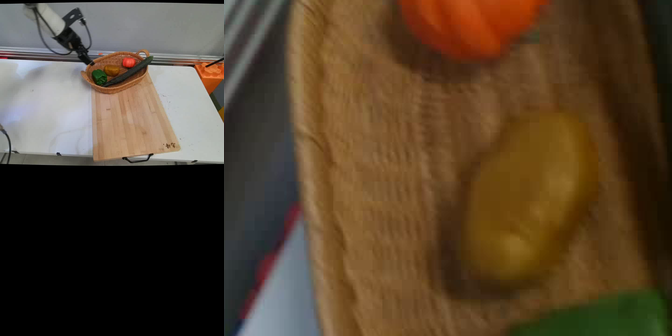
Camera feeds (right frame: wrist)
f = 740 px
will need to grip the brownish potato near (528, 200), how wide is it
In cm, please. 5.4 cm
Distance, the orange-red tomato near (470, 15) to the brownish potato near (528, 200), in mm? 106 mm
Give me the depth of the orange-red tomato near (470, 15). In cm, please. 36.5 cm
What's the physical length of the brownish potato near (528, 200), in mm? 88 mm
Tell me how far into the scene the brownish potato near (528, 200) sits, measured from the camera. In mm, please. 325 mm
